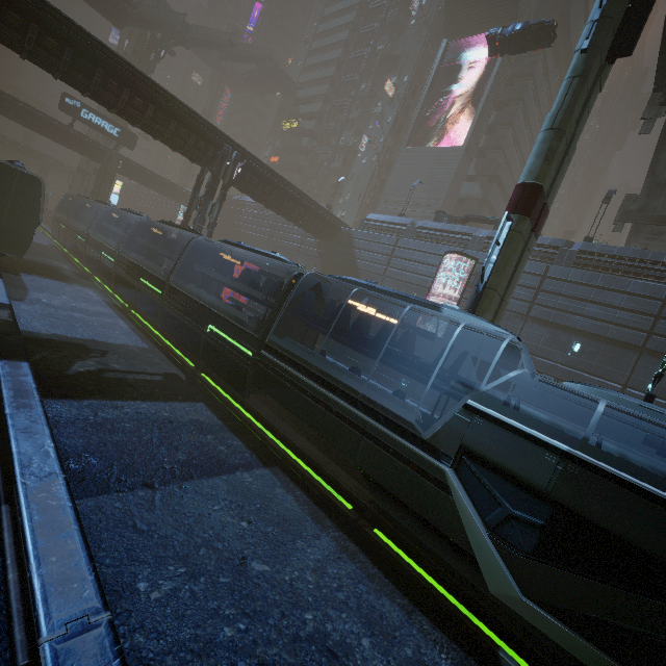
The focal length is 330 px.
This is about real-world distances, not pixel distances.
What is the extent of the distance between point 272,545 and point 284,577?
0.76 meters

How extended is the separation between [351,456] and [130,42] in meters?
78.1

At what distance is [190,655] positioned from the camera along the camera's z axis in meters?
4.63

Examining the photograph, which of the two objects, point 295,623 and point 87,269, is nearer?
point 295,623

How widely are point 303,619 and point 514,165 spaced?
5254 centimetres

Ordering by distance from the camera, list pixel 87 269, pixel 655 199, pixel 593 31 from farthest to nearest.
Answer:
pixel 87 269, pixel 655 199, pixel 593 31

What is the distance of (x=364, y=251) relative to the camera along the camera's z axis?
31.8 m

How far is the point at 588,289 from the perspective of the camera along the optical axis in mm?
20328

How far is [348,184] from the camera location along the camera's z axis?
52062 millimetres

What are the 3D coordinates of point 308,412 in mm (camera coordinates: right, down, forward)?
(-697, 2267, 9484)

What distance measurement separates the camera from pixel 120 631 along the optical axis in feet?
15.0

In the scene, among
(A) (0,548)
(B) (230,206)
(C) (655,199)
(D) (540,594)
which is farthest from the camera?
(B) (230,206)

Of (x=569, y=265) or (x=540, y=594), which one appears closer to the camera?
(x=540, y=594)

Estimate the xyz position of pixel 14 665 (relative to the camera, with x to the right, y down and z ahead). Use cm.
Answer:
(-362, 378, 378)

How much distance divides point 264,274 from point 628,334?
2034 cm

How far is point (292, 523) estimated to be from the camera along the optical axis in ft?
26.3

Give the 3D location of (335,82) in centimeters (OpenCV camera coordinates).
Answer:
(44, -4211, 5603)

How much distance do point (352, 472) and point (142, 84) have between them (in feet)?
79.9

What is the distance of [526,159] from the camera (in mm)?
45719

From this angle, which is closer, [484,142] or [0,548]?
[0,548]

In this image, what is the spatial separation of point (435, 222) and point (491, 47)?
1262 cm

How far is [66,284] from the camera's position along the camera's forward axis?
22141 mm

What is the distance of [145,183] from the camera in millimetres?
46500
